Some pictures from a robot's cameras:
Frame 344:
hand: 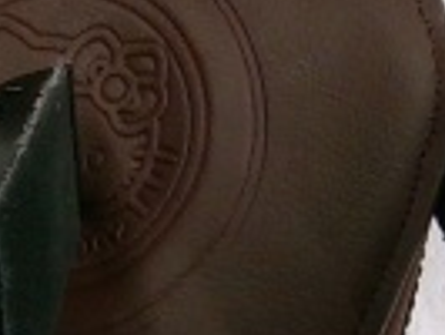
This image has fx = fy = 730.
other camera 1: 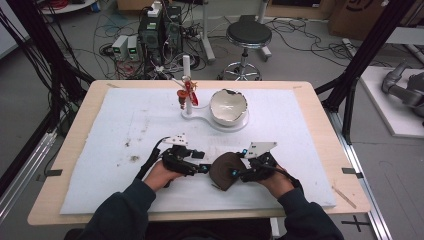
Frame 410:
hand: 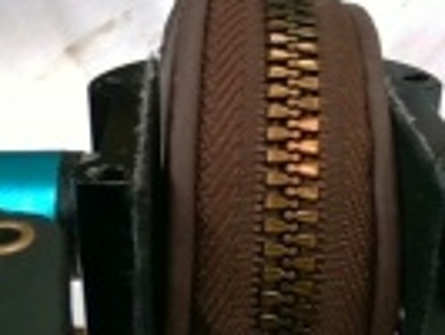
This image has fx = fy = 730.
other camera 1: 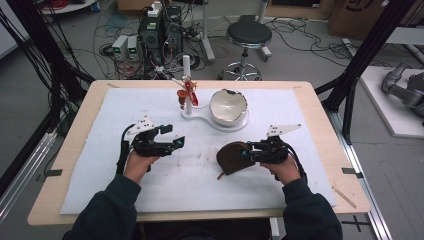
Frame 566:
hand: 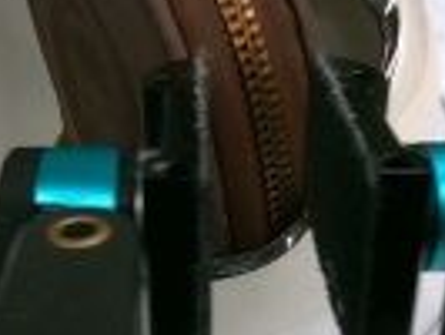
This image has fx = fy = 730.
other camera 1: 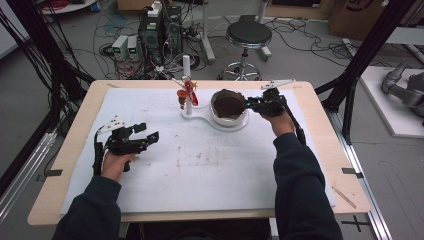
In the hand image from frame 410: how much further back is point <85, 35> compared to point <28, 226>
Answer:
219 mm farther.
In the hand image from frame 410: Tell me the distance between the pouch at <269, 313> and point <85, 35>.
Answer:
Approximately 228 mm.
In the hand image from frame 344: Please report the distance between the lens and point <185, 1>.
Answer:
Estimated at 101 mm.
